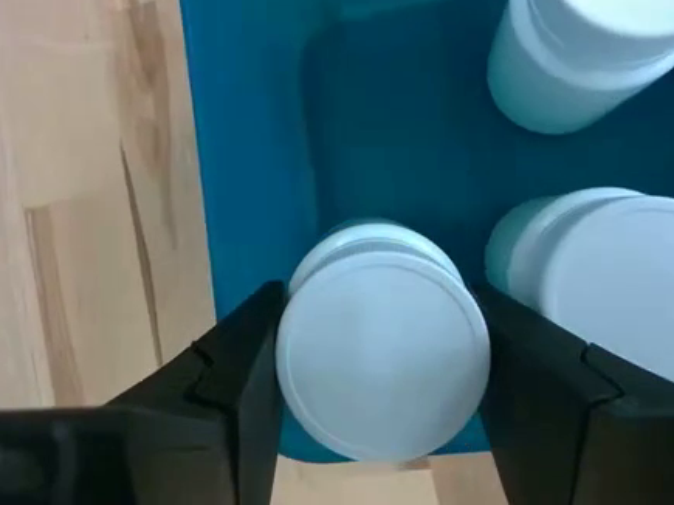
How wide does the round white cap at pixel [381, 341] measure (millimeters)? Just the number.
36
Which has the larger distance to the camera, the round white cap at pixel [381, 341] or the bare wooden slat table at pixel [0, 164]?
bare wooden slat table
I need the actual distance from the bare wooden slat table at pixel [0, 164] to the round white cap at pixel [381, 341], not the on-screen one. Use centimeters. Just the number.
18.0
